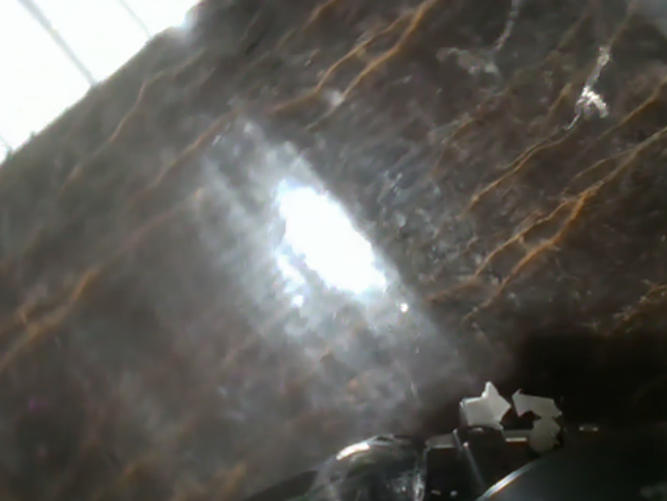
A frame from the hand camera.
Let me know the depth of the point at (614, 366). Use cm. Tell me briefly.
I'd estimate 40.1 cm.
Straight-line distance, the point at (204, 247) to the point at (16, 318) (cm)? Tell me briefly.
11.9 cm
Determine the distance from the point at (614, 366) to the point at (451, 365). Use cm. Tell me briefly.
Approximately 9.4 cm.
